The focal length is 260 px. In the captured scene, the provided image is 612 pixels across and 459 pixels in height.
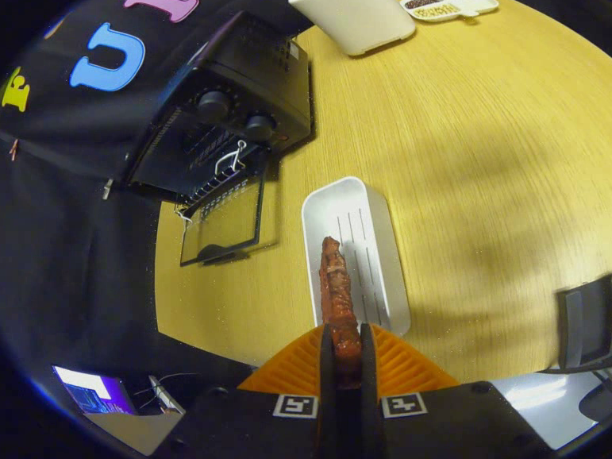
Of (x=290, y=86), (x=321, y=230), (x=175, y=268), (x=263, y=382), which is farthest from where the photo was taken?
(x=175, y=268)

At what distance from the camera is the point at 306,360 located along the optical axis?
0.324 ft

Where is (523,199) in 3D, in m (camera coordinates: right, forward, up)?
(0.177, 0.158, 0.027)

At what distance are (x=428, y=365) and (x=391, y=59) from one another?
1.307 ft

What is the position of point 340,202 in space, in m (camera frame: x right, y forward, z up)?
(0.034, 0.260, 0.032)

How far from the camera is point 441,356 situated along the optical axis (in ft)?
0.587

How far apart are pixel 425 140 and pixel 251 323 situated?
1.182 ft

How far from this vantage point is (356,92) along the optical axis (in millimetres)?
310

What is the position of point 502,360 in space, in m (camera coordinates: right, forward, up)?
(0.155, 0.141, -0.129)

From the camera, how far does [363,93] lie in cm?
30.1

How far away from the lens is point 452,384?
0.211ft

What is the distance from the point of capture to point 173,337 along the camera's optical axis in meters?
0.596

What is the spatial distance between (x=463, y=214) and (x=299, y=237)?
0.638 feet

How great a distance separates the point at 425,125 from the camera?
0.234 m

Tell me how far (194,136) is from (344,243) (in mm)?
446

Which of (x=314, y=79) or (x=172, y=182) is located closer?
(x=314, y=79)

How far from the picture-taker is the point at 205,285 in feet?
1.575

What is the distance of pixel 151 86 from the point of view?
0.664 m

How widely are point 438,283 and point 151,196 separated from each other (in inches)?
19.78

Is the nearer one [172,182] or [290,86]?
[290,86]

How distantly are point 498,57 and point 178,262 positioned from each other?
77.5 cm

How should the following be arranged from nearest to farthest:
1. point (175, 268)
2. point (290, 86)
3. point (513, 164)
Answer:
point (513, 164) → point (290, 86) → point (175, 268)
